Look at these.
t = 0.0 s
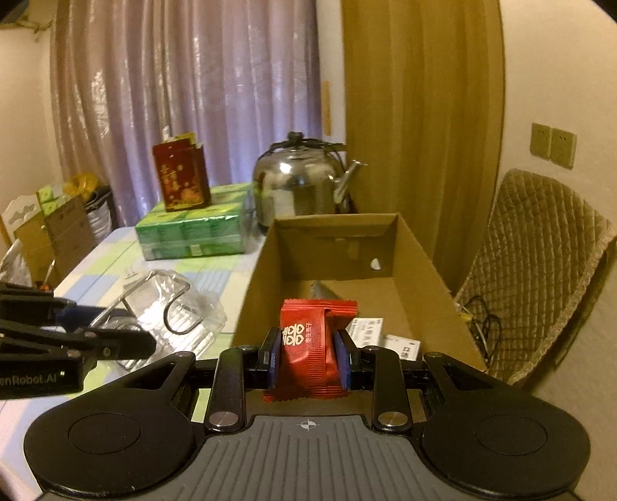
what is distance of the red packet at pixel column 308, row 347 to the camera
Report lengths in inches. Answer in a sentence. I'd estimate 5.1 in.
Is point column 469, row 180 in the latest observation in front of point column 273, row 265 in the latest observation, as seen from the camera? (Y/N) N.
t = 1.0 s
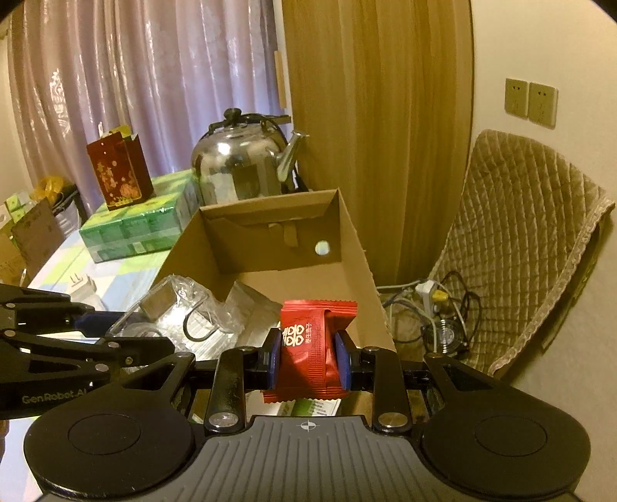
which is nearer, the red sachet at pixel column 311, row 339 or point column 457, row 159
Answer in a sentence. The nearer one is the red sachet at pixel column 311, row 339.
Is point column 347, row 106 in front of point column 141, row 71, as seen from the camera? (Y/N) Y.
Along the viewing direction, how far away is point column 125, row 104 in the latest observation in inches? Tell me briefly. Depth: 44.8 in.
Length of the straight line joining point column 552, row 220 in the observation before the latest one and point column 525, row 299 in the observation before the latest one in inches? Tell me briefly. Roughly 8.1 in in a straight line.
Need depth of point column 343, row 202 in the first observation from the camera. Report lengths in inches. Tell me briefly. Estimated at 25.7 in.
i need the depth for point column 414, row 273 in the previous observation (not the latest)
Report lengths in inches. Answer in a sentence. I'd estimate 15.2 in.
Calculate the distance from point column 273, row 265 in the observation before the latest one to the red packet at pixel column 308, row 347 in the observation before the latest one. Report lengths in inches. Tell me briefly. ~13.2 in
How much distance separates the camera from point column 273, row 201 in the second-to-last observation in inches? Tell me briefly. Somewhere near 25.6 in.
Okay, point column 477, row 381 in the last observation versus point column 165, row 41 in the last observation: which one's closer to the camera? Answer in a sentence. It's point column 477, row 381 in the last observation.
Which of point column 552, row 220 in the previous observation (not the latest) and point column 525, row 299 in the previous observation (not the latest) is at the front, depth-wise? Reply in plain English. Point column 552, row 220 in the previous observation (not the latest), by the look of it.
